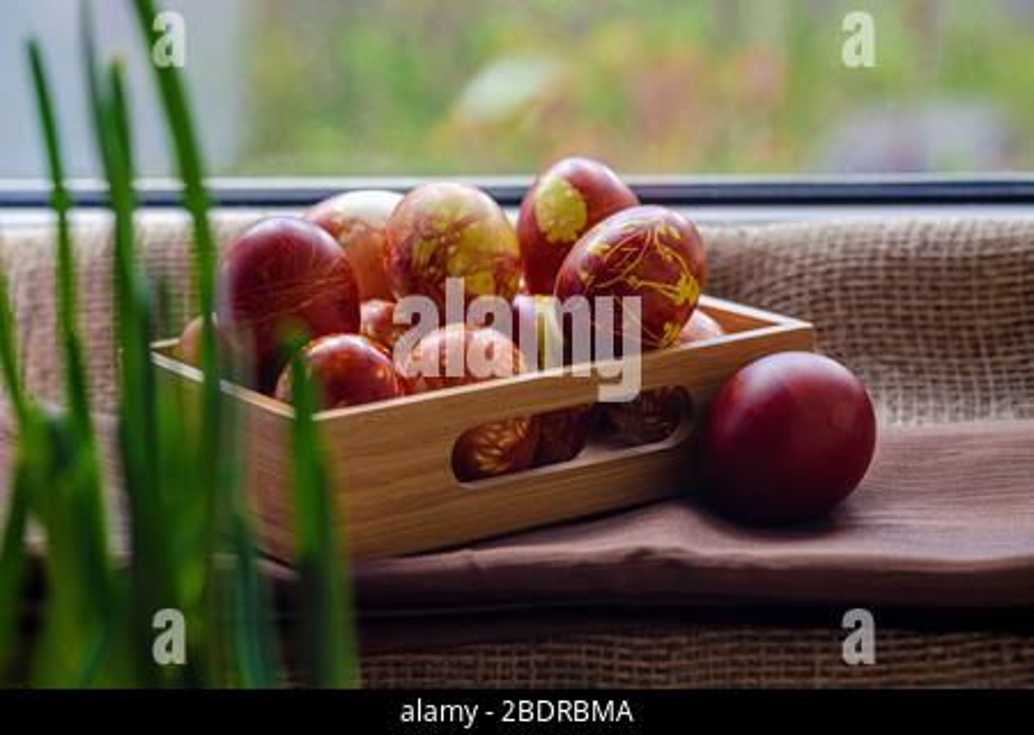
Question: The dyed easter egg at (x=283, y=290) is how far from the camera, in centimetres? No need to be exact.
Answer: 83 centimetres

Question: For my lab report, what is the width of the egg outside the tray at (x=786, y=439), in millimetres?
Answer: 53 millimetres

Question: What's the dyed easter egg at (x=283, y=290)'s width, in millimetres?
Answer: 49 millimetres

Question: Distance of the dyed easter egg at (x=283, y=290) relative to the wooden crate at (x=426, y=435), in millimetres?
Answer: 74 millimetres

